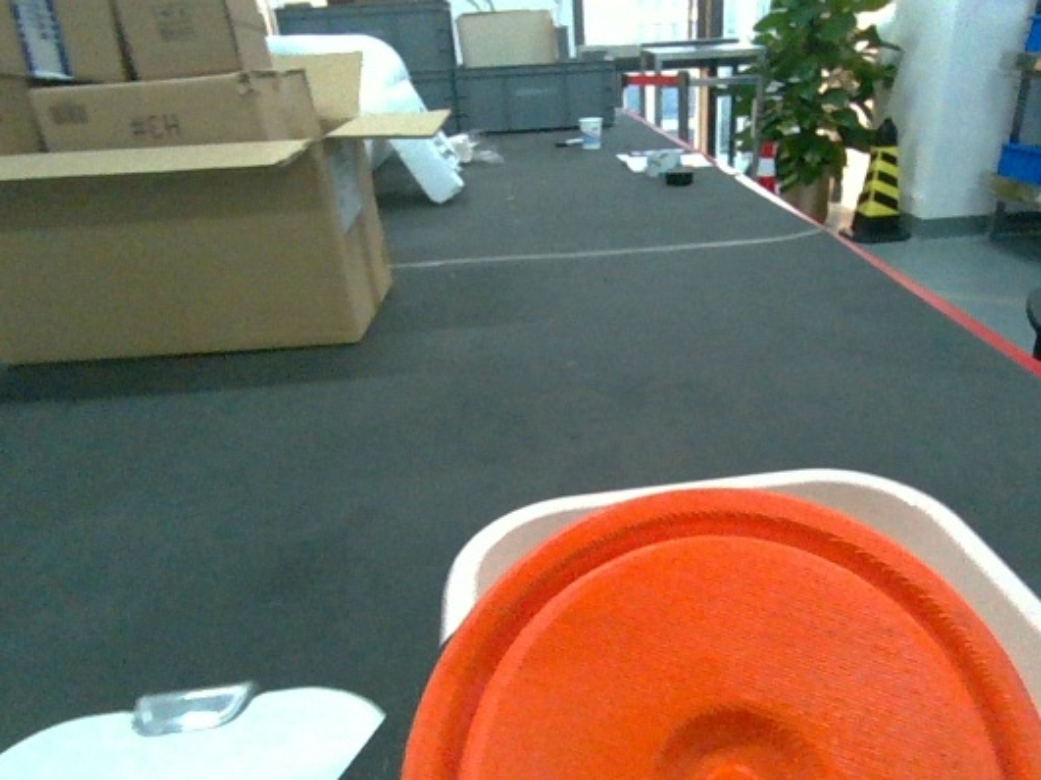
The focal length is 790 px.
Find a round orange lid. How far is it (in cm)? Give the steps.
Pixel: (718, 720)
Endpoints: (418, 715), (1036, 715)
Span in the image = 1036 - 418 = 618 px
Physical span: about 5.0 cm
Depth = focal length * physical span / span in the image = 790 * 5.0 / 618 = 6.4 cm
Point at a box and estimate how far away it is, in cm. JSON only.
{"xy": [242, 106], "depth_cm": 88.0}
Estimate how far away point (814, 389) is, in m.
0.84
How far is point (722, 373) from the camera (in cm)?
88.9
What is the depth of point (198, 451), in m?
0.78
